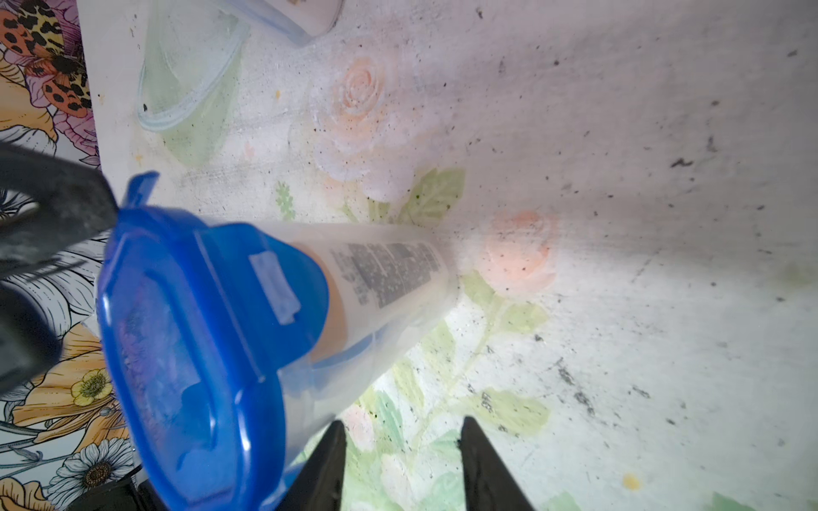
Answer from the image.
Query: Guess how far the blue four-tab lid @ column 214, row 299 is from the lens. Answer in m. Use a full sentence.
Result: From where the picture was taken, the blue four-tab lid @ column 214, row 299 is about 0.066 metres away.
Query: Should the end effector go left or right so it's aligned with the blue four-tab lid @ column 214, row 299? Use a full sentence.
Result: To line up with the blue four-tab lid @ column 214, row 299, the gripper must shift left.
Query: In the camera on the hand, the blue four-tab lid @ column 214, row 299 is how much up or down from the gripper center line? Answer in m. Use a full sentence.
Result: From the hand camera's perspective, the blue four-tab lid @ column 214, row 299 is offset from the gripper centerline by 0.052 metres up.
